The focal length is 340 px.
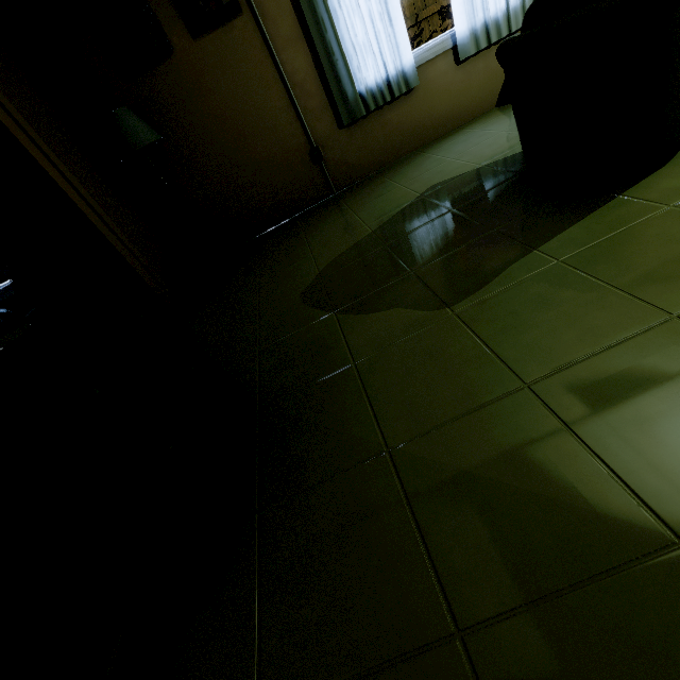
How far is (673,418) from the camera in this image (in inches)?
34.3

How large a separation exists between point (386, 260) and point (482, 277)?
0.70 meters

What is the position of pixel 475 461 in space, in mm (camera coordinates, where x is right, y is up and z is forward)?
(399, -358, 1001)

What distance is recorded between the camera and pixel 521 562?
788 mm

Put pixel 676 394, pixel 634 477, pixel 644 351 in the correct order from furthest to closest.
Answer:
pixel 644 351 → pixel 676 394 → pixel 634 477

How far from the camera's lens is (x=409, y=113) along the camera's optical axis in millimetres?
3613

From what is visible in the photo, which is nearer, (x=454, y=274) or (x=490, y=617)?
(x=490, y=617)

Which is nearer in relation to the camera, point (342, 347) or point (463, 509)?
point (463, 509)

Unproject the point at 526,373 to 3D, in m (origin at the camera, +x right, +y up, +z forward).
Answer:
(0.63, -0.11, 1.14)

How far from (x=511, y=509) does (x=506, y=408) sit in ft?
1.03

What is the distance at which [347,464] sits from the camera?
1177 millimetres

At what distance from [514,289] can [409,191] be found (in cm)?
179

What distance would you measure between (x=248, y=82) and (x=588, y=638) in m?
4.18

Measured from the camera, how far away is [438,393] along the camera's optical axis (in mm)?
1236

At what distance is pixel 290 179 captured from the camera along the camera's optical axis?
3.73 meters

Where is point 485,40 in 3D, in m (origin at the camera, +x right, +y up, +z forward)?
(1.44, 2.97, 3.37)

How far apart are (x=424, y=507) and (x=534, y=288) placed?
101cm

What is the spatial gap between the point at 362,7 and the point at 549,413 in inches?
151

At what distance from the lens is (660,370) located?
38.2 inches

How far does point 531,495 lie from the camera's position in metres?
0.88

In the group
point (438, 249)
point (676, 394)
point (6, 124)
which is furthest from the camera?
point (6, 124)

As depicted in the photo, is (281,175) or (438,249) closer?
(438,249)

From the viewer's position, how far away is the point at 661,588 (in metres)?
0.67
